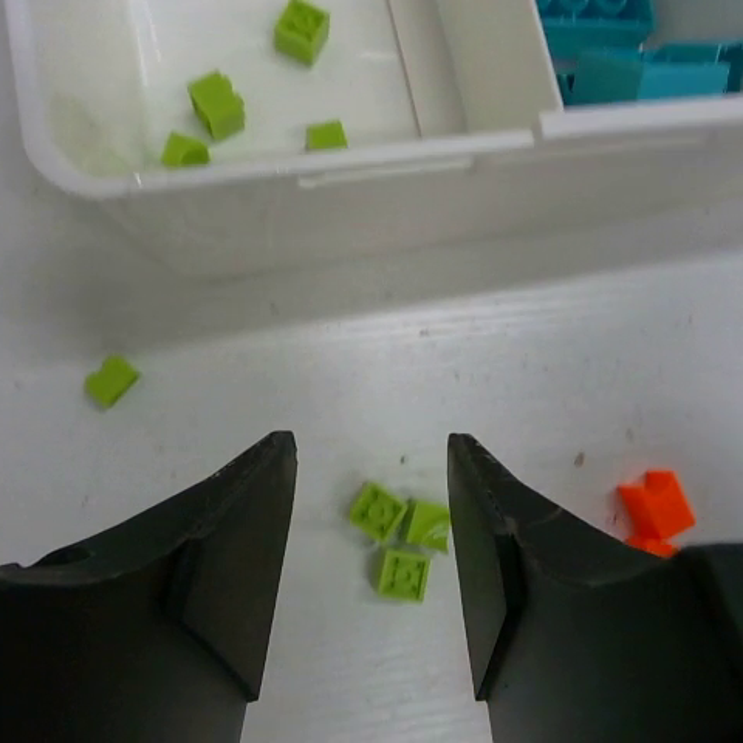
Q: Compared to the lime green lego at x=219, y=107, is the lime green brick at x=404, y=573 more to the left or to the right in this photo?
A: right
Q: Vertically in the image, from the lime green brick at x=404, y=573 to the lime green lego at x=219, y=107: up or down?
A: up
